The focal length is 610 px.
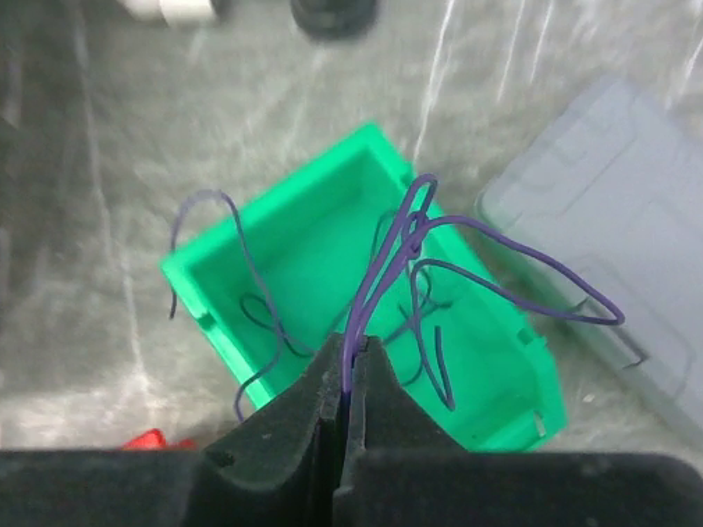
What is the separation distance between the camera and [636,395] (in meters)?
0.342

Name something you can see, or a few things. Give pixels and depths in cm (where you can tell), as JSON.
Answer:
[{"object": "purple wire", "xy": [403, 237]}, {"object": "grey lid", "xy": [673, 301], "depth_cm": 30.4}, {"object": "green bin", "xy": [326, 252], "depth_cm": 35.0}]

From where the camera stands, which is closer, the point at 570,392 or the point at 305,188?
the point at 305,188

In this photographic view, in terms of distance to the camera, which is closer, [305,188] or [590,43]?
[305,188]

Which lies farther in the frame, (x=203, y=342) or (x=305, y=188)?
(x=203, y=342)

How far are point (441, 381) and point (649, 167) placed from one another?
162mm

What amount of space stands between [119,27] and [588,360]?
1.141 feet

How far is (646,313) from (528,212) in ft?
0.262

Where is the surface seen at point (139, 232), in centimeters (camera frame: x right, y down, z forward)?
(-12.3, -1.8, 35.6)

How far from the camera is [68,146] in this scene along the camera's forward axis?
0.365 meters

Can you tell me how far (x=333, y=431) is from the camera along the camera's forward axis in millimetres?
87

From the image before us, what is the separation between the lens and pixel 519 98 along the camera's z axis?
373 millimetres

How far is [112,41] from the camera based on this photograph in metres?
0.376

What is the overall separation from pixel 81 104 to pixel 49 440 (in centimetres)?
19.5

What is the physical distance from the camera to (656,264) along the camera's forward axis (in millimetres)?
307

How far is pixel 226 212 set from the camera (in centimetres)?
35.9

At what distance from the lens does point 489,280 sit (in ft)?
0.904

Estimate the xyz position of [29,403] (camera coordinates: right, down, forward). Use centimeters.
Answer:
(-17.8, 7.8, 33.9)
